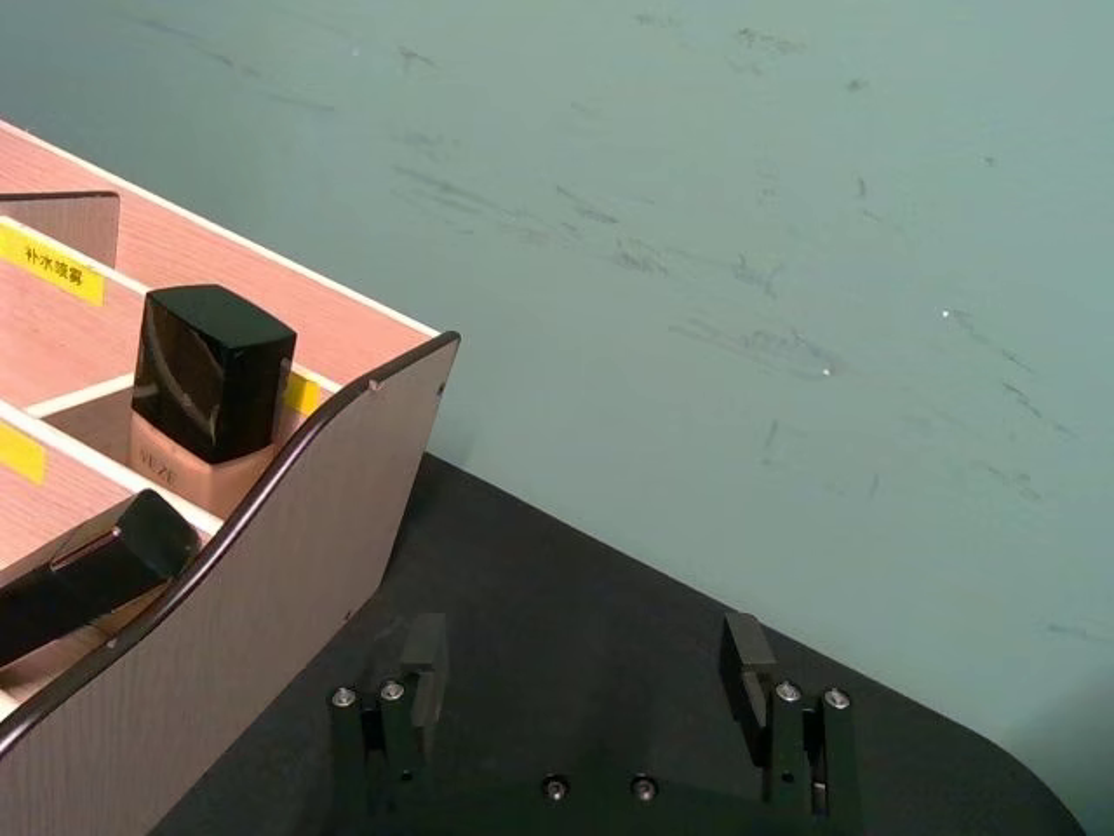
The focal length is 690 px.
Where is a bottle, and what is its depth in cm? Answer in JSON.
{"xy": [214, 357], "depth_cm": 18.9}
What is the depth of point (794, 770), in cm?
12.1
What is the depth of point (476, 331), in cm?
42.0
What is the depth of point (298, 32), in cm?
39.3
